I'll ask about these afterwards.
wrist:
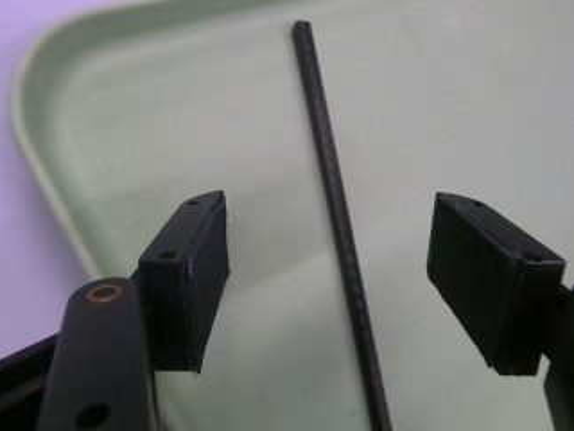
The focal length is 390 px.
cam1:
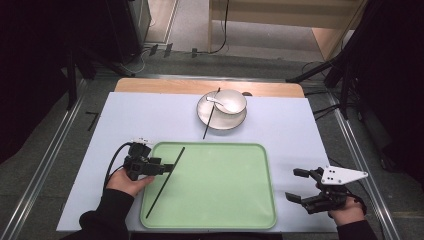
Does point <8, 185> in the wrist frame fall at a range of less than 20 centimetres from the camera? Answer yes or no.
Yes.

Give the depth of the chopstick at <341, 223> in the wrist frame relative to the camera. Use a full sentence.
Along the camera's viewing axis, the chopstick at <341, 223> in the wrist frame is 13.4 centimetres out.

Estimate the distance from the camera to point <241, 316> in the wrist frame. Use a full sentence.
Point <241, 316> in the wrist frame is at a depth of 11.4 centimetres.

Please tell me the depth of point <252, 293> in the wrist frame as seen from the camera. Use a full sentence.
The scene depth at point <252, 293> in the wrist frame is 11.7 centimetres.

